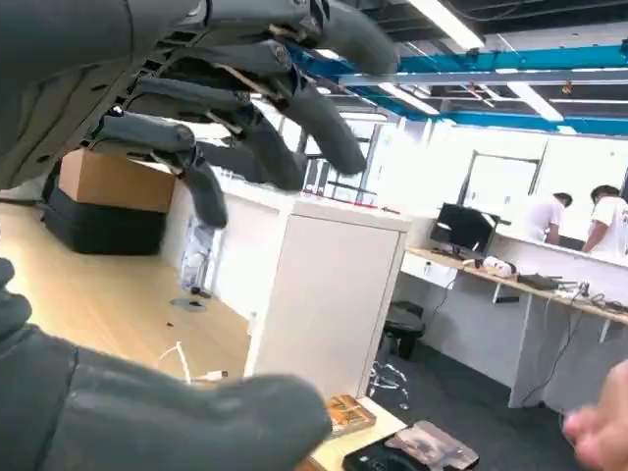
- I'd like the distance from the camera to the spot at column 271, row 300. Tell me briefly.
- The distance from the camera to the spot at column 271, row 300 is 17.6 in.
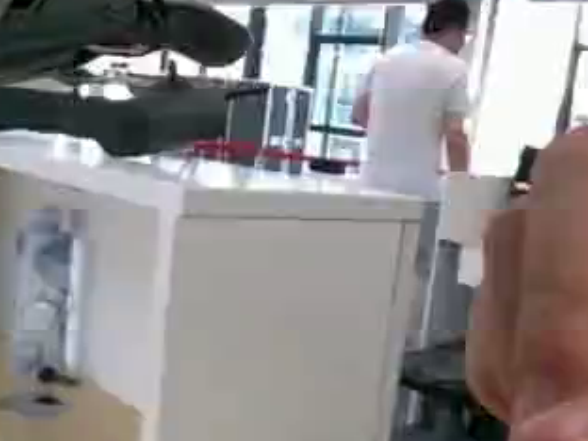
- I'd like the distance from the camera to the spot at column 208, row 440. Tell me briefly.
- The distance from the camera to the spot at column 208, row 440 is 18.7 in.
